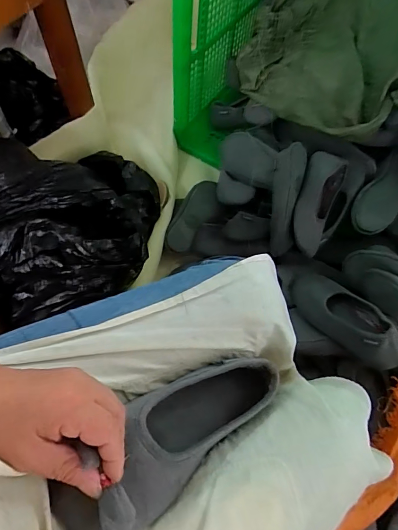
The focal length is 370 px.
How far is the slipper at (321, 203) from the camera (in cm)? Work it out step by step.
Opposite edges: (332, 154), (299, 249)
True size across the line of sight: about 21.6 cm
Apparent size = sqrt((332 - 299)^2 + (249 - 154)^2) = 101 px
Distance = focal length * true size / apparent size = 370 * 21.6 / 101 = 79.1 cm
